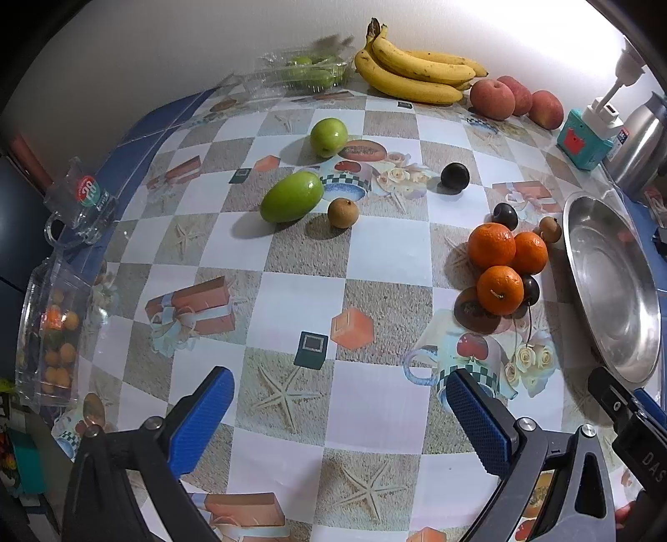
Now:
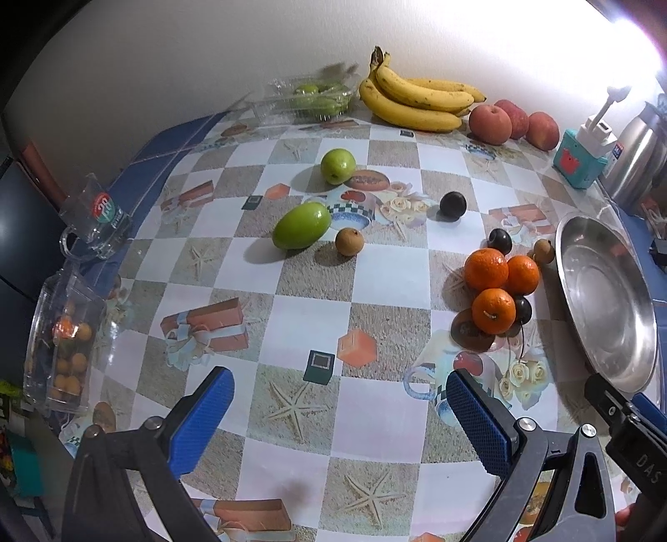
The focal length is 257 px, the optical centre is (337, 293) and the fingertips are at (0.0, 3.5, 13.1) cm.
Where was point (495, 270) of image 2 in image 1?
[502, 246]
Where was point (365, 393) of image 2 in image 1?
[361, 378]
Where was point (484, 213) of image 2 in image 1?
[487, 187]
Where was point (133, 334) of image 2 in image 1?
[118, 320]
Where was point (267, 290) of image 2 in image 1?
[254, 267]
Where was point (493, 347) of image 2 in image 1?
[499, 329]
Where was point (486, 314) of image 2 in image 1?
[492, 293]
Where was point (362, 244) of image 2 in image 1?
[356, 215]
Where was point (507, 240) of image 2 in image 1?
[513, 215]
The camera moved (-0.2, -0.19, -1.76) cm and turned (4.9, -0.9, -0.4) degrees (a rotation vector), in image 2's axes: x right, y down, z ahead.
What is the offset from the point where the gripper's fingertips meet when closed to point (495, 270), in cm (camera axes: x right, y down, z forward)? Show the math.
In image 1: (502, 246)
Lens distortion: too large to triangulate
Estimated depth ≈ 18.0 cm
Right of the camera ≈ 12.9 cm
Down from the camera ≈ -1.9 cm
From the fingertips = (right, down, depth) − fingertips = (12.9, -1.9, 18.0) − (0.0, 3.5, 13.1) = (12.9, -5.4, 4.9) cm
Would the fingertips close on that exact spot? no
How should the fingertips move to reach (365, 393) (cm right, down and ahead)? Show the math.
In image 1: (361, 378)
Lens distortion: too large to triangulate
Estimated depth ≈ 17.7 cm
Right of the camera ≈ 2.0 cm
Down from the camera ≈ 7.3 cm
From the fingertips = (right, down, depth) − fingertips = (2.0, 7.3, 17.7) − (0.0, 3.5, 13.1) = (2.0, 3.8, 4.6) cm
Would the fingertips close on that exact spot? no
